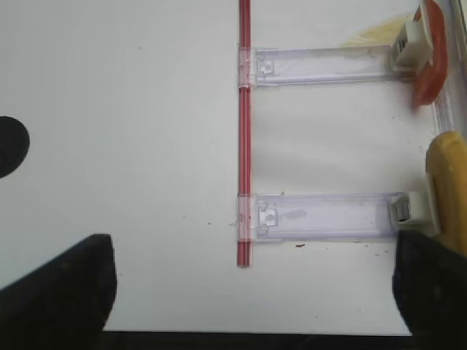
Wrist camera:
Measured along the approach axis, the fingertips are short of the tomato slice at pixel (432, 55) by 19.9 cm.
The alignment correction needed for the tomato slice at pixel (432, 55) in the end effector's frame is 13.6 cm right and 4.4 cm up.
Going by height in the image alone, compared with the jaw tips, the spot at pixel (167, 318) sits lower.
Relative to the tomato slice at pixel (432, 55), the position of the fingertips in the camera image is lower.
